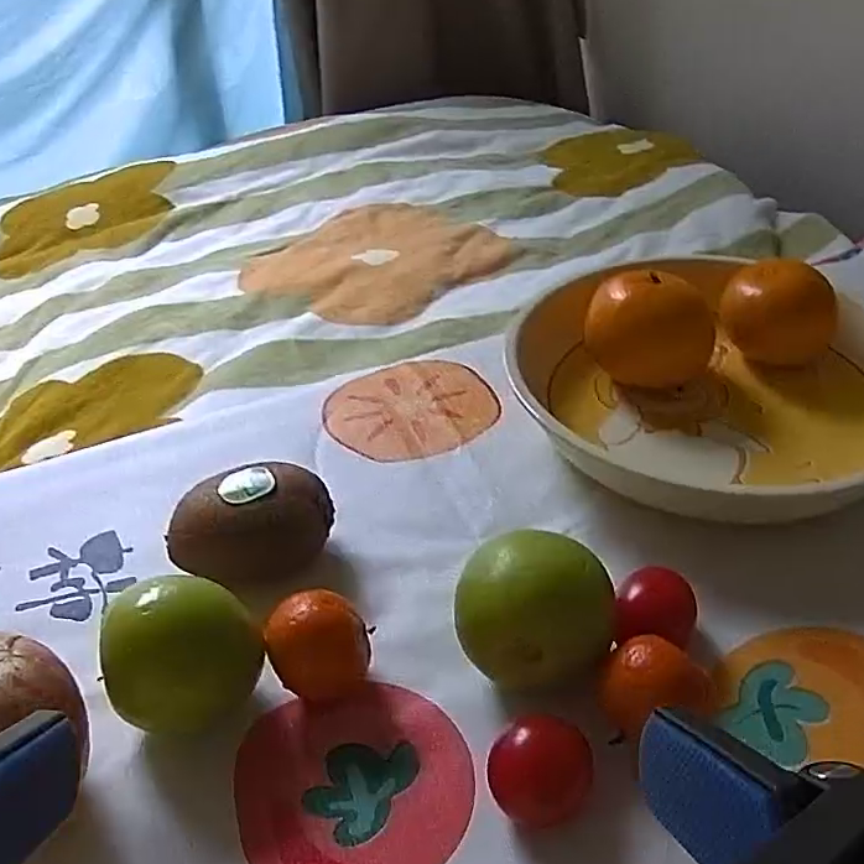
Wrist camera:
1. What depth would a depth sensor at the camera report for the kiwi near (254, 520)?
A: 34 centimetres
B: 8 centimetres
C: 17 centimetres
A: 34 centimetres
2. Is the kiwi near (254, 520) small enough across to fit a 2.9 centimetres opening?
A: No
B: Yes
A: No
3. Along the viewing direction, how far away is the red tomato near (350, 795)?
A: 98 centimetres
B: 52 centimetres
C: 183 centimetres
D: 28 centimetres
D: 28 centimetres
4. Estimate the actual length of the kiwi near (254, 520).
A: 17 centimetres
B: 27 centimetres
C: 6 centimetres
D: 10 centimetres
C: 6 centimetres
